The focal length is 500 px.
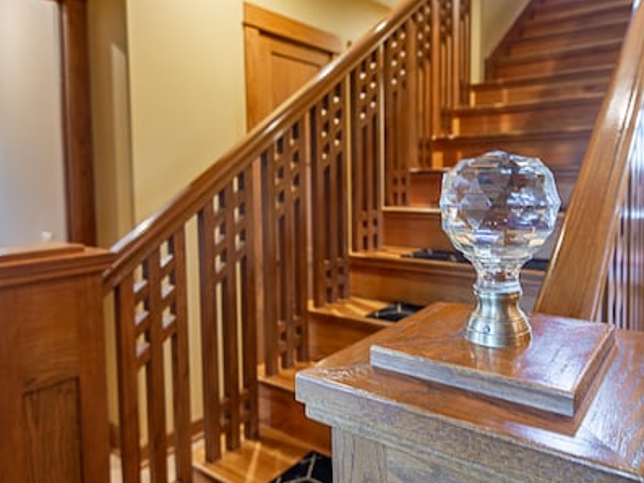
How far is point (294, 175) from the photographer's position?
1805 millimetres

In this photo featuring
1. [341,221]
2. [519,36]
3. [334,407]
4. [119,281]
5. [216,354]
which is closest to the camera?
[334,407]

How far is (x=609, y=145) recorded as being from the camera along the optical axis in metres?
0.91

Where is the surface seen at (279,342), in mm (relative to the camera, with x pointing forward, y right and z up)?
(1915, -143, -367)

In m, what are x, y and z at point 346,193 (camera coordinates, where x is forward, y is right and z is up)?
(2.04, 0.11, 0.20)

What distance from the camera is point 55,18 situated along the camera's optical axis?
2.39 meters

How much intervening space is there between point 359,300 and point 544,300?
131cm

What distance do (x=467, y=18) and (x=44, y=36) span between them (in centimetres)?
228

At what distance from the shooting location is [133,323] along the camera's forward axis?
144cm

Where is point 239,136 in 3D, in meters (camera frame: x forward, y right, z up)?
(2.74, -0.43, 0.57)

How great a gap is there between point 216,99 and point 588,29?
2335 mm

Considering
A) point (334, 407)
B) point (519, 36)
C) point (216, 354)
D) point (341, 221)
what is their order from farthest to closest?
point (519, 36)
point (341, 221)
point (216, 354)
point (334, 407)

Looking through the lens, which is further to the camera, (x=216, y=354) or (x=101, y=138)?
(x=101, y=138)

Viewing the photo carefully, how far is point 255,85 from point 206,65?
0.31 m

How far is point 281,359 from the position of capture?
1.93 meters

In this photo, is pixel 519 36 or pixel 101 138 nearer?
pixel 101 138

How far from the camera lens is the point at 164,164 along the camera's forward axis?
2.42 m

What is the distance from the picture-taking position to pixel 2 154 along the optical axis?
3211 mm

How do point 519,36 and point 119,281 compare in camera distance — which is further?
point 519,36

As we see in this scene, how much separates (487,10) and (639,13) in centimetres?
190

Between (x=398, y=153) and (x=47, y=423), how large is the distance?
1.72 metres

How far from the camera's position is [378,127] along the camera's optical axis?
2169mm

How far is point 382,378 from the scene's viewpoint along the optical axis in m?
0.55
